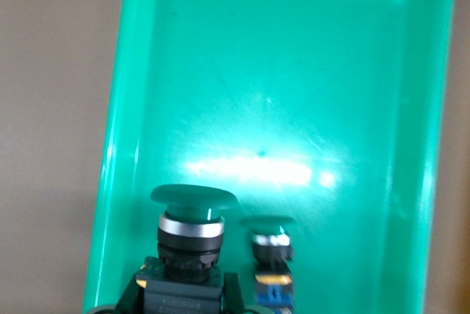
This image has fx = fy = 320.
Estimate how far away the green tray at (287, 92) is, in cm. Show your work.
Physical size ≈ 25.2 cm
Edge pixels: (104, 144), (434, 176)
Size in the image = √((434 - 104)² + (176 - 144)²) = 332 px
Distance from the camera = focal length × physical size / size in the image = 320 × 25.2 / 332 = 24.3 cm
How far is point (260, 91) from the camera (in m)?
0.268
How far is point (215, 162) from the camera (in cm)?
26.9
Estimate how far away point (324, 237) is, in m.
0.260
